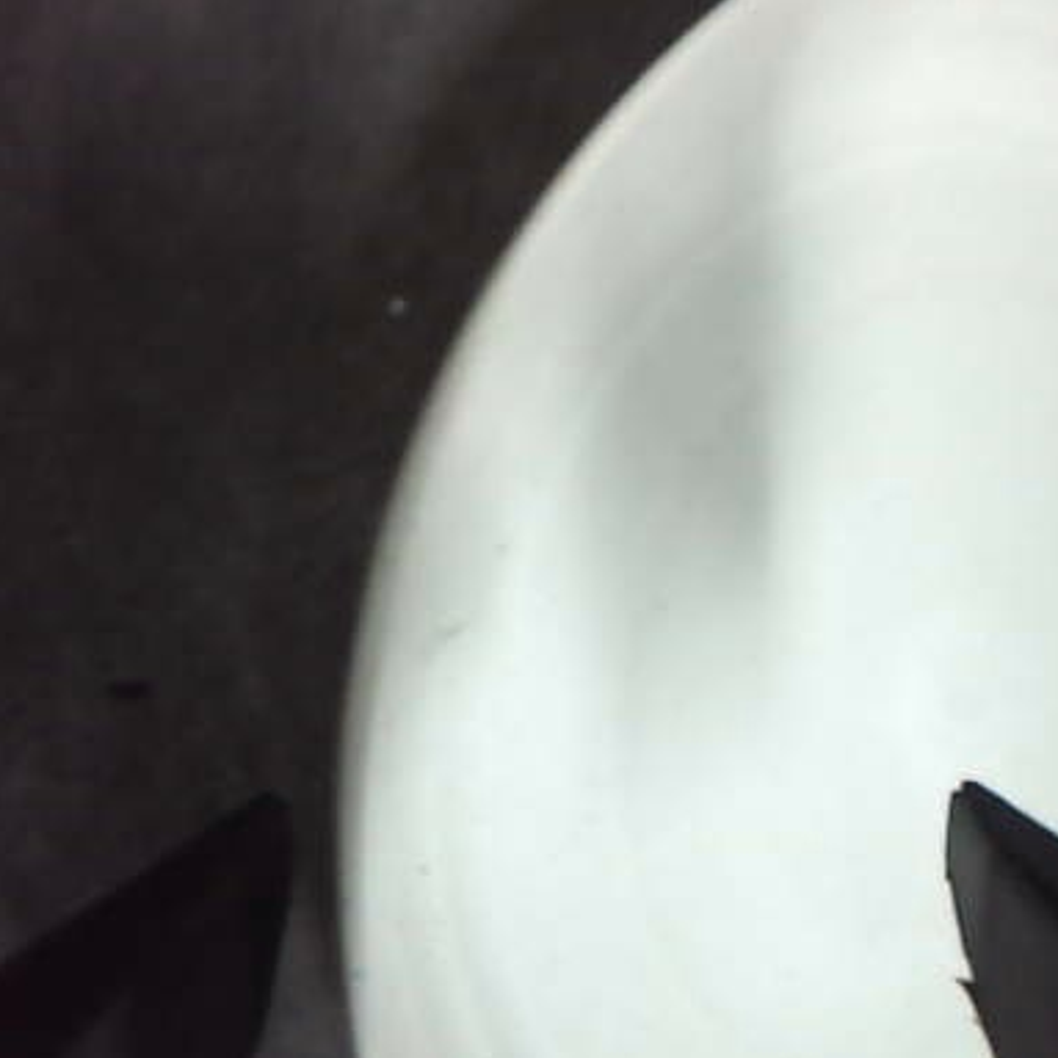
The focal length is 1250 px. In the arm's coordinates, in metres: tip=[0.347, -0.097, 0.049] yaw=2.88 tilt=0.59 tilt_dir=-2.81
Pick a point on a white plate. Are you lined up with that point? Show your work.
White plate: at (968, 385)
Spot straight below the gripper: (515, 767)
Gap right in the picture ≈ 0.069 m
Gap up in the picture ≈ 0.047 m
Picture right, in the arm's axes = (cos(yaw), sin(yaw)) = (cos(2.88), sin(2.88)) = (-0.966, 0.259)
Picture up, in the arm's axes = (-sin(yaw), cos(yaw)) = (-0.259, -0.966)
Move = gap right × picture right + gap up × picture up = 0.069 × (-0.966, 0.259) + 0.047 × (-0.259, -0.966) = (-0.079, -0.028) m
Target = tip + move = (0.347, -0.097) + (-0.079, -0.028) = (0.268, -0.125) m
Length of the move = √((-0.079)² + (-0.028)²) = 0.084 m
Lined up (within 0.02 m)? 0.084 ≥ 0.02, so no
